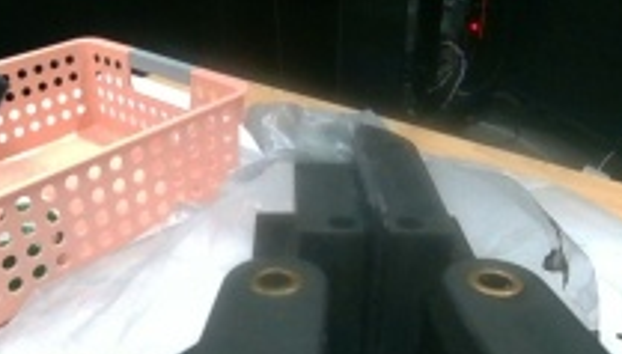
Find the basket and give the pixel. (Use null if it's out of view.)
column 55, row 206
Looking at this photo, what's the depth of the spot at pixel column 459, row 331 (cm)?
Looking through the camera, the spot at pixel column 459, row 331 is about 6.9 cm away.
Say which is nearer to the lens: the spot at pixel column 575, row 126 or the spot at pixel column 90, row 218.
Of the spot at pixel column 575, row 126 and the spot at pixel column 90, row 218, the camera is closer to the spot at pixel column 90, row 218.
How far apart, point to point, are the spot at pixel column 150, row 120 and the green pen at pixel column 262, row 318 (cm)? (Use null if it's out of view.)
null
